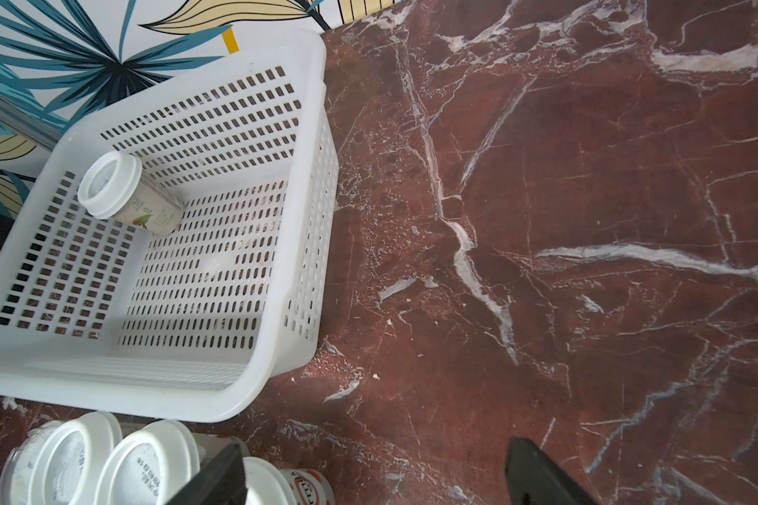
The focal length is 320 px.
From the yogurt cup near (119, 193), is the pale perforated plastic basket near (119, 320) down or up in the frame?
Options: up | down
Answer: down
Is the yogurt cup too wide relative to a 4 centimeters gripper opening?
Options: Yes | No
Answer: Yes
